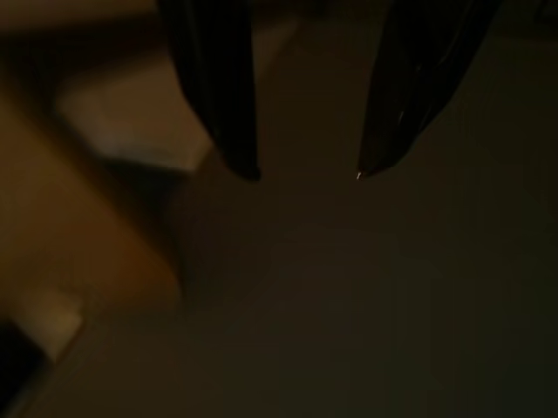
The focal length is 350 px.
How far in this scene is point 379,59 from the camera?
8.8 centimetres

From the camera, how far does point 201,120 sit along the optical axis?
81 mm

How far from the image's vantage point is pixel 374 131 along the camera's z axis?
0.093 meters

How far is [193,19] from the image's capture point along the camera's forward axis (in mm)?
62

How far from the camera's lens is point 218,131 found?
8.0 centimetres

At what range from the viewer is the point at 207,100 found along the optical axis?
73 millimetres
